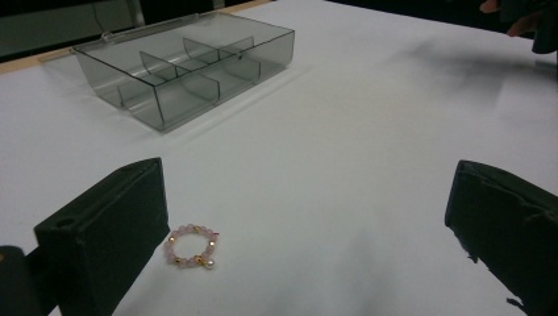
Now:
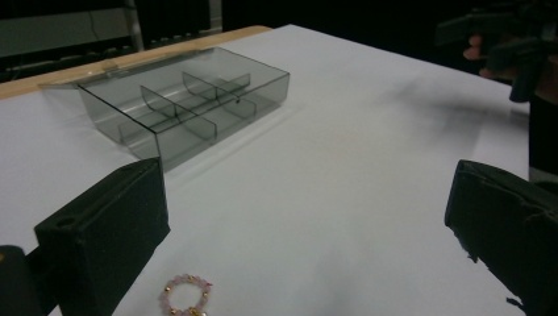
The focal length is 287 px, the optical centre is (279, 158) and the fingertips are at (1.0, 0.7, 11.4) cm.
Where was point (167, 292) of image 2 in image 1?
[171, 242]
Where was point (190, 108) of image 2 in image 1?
[191, 69]
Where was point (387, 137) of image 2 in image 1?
[401, 93]
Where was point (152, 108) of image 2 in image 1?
[152, 73]
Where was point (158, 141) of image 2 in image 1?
[158, 98]
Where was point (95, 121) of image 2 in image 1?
[95, 88]
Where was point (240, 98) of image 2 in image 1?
[242, 53]
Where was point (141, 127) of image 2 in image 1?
[140, 83]
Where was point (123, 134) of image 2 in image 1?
[123, 97]
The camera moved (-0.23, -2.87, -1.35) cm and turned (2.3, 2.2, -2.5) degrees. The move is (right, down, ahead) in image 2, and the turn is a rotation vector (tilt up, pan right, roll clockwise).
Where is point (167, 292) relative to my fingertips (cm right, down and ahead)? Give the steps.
In image 1: (171, 242)
Lens distortion: small
Corrected for the turn = (171, 242) rotated by (-2.3, -2.2, 2.5) degrees = (153, 251)
Shift in y = 251 - 292 = -41 px
Pixels from centre = 251 - 158 = 93 px
Depth = (focal length * move down - pixels from centre * move ahead) / shift = (287 * (-2.87) - 93 * (-1.35)) / (-41) = (-823.69 - (-125.55)) / (-41) = -698.14 / (-41) = 17.0 cm
Right of the camera = (x - centre x) * depth / focal length = (167 - 279) * 17.0 / 287 = -6.6 cm
Down from the camera = (y - centre y) * depth / focal length = (292 - 158) * 17.0 / 287 = 7.9 cm
From the fingertips = (right, down, depth) - fingertips = (-6.6, 7.9, 17.0) - (1.0, 0.7, 11.4) = (-7.6, 7.2, 5.6) cm
If I closed now, would that point be between the fingertips? no
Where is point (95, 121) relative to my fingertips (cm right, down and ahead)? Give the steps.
In image 1: (95, 88)
Lens distortion: small
Corrected for the turn = (95, 88) rotated by (-2.3, -2.2, 2.5) degrees = (84, 90)
Shift in y = 90 - 121 = -31 px
Pixels from centre = 90 - 158 = -68 px
Depth = (focal length * move down - pixels from centre * move ahead) / shift = (287 * (-2.87) - (-68) * (-1.35)) / (-31) = (-823.69 - 91.8) / (-31) = -915.49 / (-31) = 29.5 cm
Right of the camera ~ -19.1 cm
Down from the camera ~ -3.8 cm
From the fingertips = (right, down, depth) - fingertips = (-19.1, -3.8, 29.5) - (1.0, 0.7, 11.4) = (-20.1, -4.5, 18.1) cm
If I closed now, would that point be between the fingertips? no
